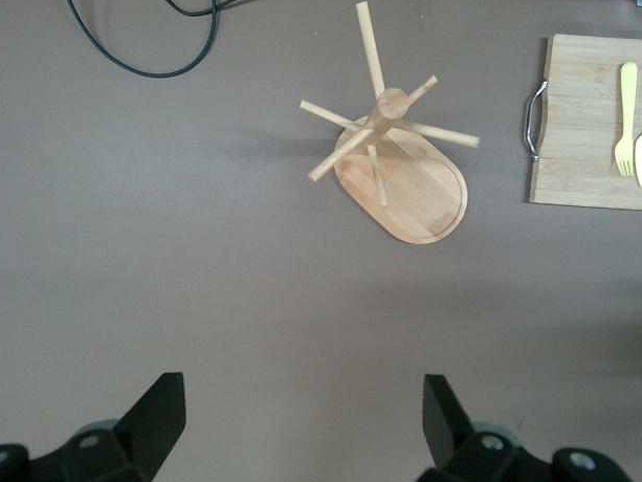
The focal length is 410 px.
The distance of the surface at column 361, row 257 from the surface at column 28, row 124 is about 53.8 centimetres.
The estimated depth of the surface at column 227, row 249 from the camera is 62.7 centimetres.
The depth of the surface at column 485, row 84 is 59.5 centimetres.
